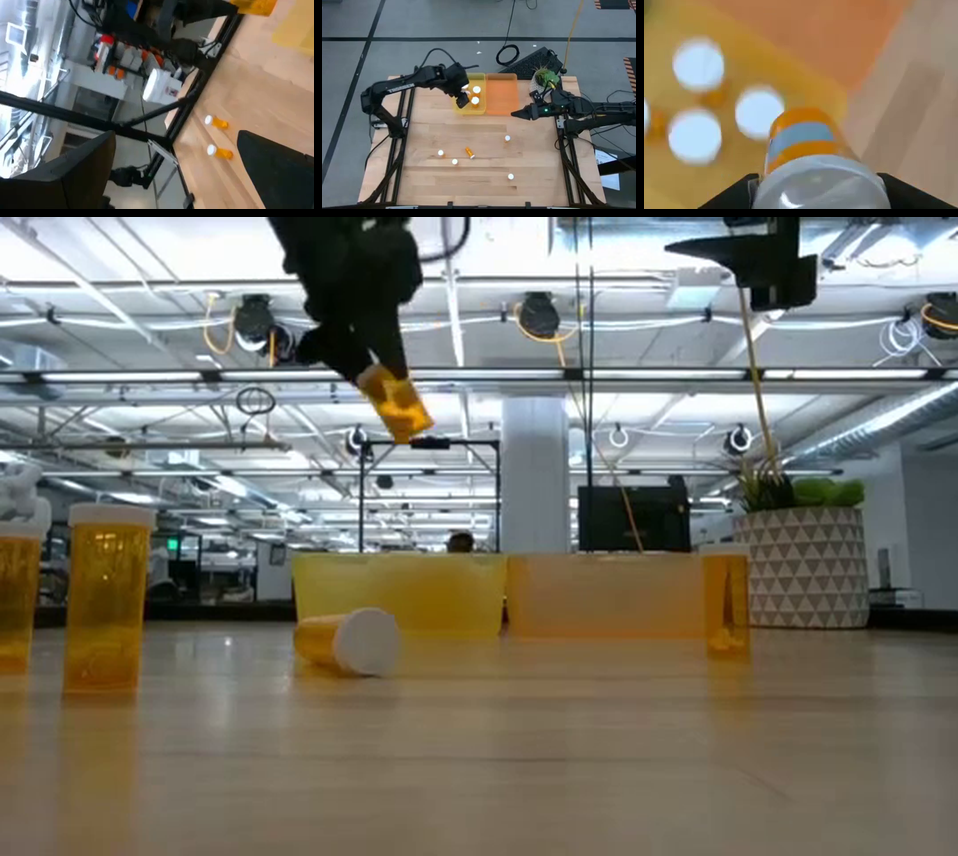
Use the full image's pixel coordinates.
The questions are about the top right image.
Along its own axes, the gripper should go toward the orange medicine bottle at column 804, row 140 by 0.01 m to the left and 0.02 m up.
